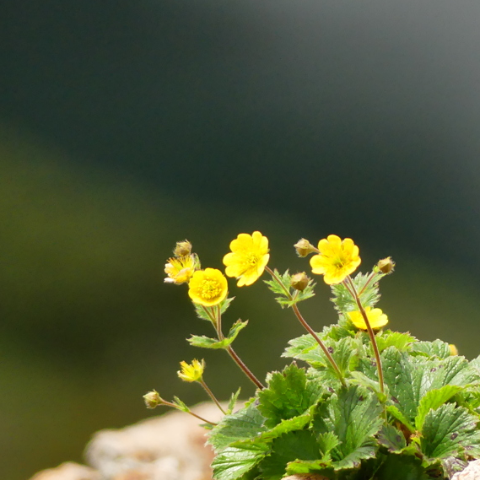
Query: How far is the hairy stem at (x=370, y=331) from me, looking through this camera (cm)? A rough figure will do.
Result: 32 cm
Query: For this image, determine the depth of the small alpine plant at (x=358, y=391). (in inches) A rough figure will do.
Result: 13 in
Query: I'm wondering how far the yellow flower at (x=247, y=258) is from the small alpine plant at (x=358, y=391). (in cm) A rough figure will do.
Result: 6 cm
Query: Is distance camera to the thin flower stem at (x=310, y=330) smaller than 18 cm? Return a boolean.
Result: false
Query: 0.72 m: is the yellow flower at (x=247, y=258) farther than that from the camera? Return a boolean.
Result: false
